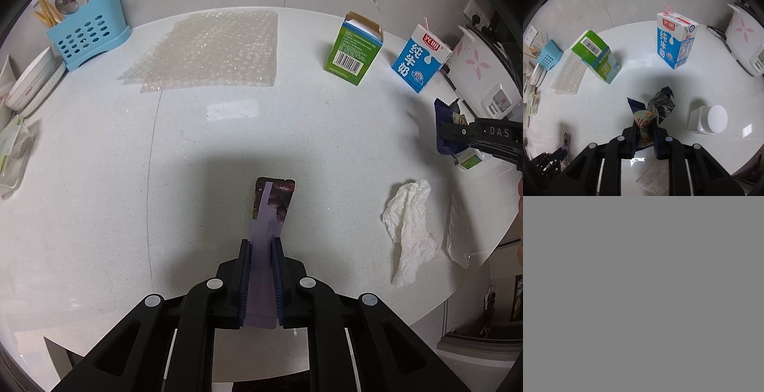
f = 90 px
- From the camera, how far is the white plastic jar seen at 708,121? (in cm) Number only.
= 8.9
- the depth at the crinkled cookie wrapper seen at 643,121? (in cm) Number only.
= 9.5
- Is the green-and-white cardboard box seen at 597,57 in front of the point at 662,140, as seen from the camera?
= No
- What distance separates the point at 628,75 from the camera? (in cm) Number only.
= 19.7
